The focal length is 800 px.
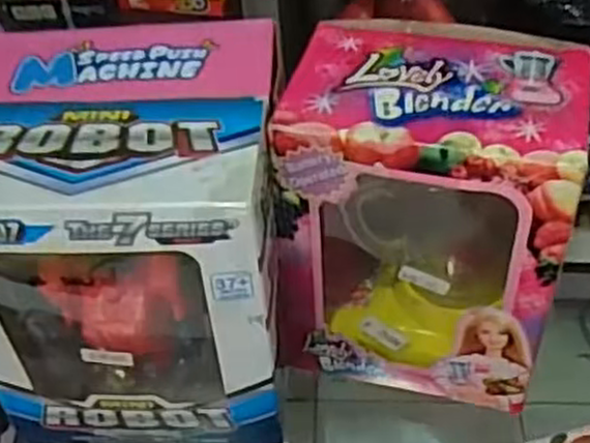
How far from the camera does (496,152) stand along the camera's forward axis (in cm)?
26.8

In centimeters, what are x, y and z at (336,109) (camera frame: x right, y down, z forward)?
(1.5, -4.0, 28.8)

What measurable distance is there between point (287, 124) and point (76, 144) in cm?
7.5

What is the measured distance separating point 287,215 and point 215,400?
0.082 metres

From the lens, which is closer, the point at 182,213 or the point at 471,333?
the point at 182,213

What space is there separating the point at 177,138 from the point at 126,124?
21 millimetres

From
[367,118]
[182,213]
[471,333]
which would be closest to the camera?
[182,213]

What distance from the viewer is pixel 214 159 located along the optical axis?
269mm

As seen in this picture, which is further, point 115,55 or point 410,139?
point 115,55

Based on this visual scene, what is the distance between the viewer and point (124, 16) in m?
1.083

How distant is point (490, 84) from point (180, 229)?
0.125m

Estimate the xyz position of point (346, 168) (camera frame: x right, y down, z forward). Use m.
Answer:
(0.018, -0.019, 0.287)

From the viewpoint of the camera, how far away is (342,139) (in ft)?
0.920

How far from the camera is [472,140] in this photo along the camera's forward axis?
27.1 centimetres

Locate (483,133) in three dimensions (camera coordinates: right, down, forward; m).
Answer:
(0.064, -0.030, 0.273)

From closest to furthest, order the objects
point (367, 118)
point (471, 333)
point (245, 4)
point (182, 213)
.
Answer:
point (182, 213) < point (367, 118) < point (471, 333) < point (245, 4)

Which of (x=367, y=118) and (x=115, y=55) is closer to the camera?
(x=367, y=118)

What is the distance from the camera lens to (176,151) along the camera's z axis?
273 millimetres

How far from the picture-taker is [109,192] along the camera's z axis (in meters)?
0.258

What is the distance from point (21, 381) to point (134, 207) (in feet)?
0.376

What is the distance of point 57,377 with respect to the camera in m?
0.330

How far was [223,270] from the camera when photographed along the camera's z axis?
272 mm

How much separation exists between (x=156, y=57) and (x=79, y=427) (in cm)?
16.3
